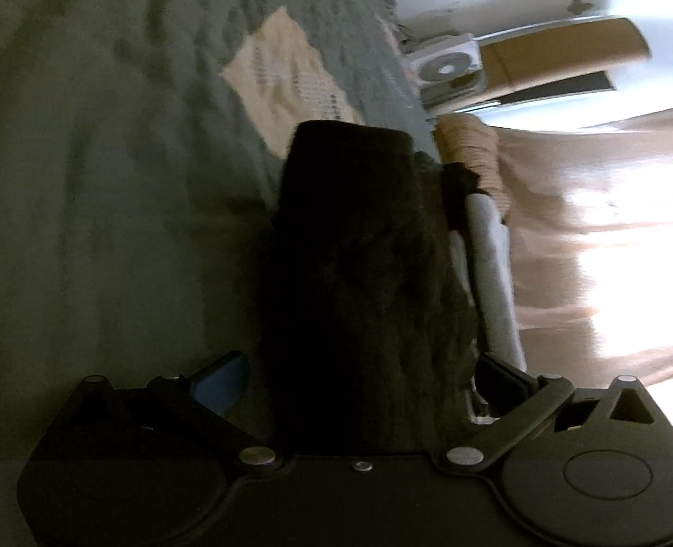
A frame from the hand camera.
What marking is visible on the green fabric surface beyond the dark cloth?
There is a pale tan, angular patch with rows of small dark markings on it.

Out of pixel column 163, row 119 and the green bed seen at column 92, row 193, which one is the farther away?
pixel column 163, row 119

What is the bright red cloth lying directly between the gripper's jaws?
The cloth is black or very dark, not red.

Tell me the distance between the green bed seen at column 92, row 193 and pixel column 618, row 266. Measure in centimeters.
163.5

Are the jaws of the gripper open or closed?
The jaws of the gripper are open.

